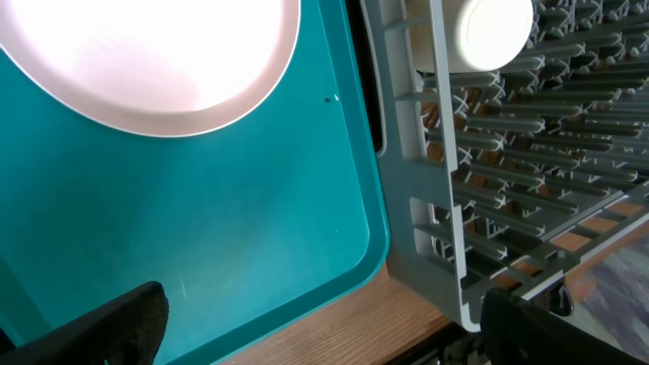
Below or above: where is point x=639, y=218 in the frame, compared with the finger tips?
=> In the frame, point x=639, y=218 is above the finger tips.
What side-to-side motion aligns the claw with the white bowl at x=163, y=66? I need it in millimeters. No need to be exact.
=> From here, 114 millimeters left.
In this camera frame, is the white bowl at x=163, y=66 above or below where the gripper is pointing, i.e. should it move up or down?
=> It's up.
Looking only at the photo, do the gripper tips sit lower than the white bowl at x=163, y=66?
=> Yes.
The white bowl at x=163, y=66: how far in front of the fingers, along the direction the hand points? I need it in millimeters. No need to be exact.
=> The white bowl at x=163, y=66 is 172 millimeters ahead.
